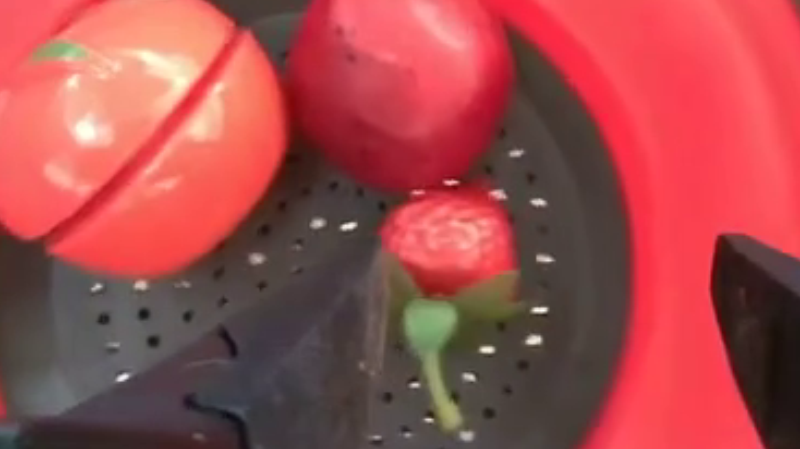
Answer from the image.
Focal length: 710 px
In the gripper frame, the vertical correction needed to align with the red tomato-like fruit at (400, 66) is 24 mm up.
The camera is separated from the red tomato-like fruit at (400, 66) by 133 mm.
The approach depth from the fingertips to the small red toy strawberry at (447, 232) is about 34 mm.
